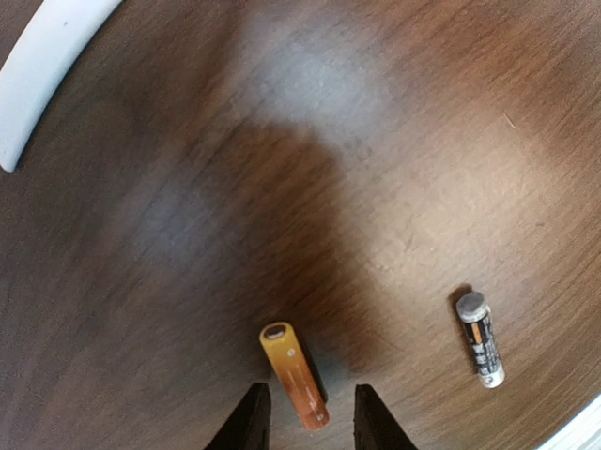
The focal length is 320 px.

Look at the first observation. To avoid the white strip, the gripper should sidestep right.
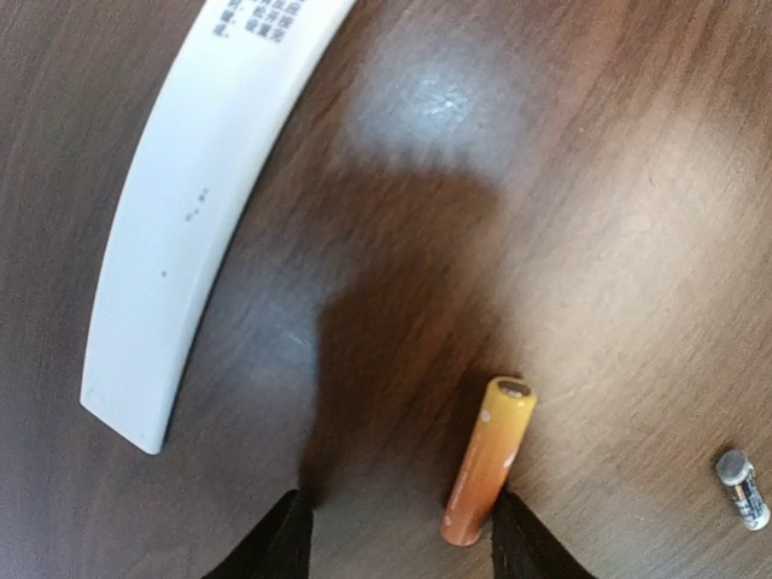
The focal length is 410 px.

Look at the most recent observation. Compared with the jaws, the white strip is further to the left in the image.
